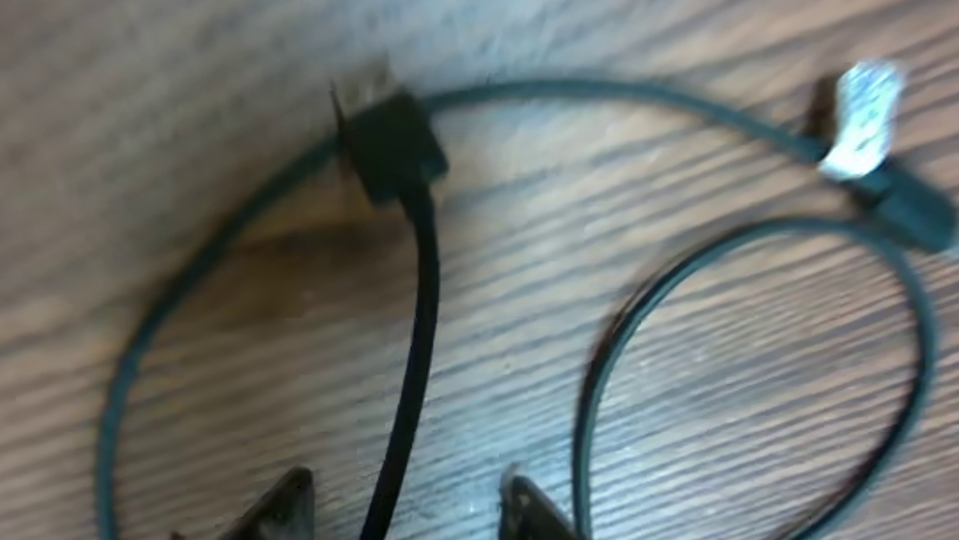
<question>With 0.03 m more along my pointing direction, would I still be short of the small pale tag?
(A) Yes (B) No</question>
<answer>(A)</answer>
<question>Is the gripper's aim off the small pale tag by no more than 0.04 m?
(A) No (B) Yes</question>
<answer>(A)</answer>
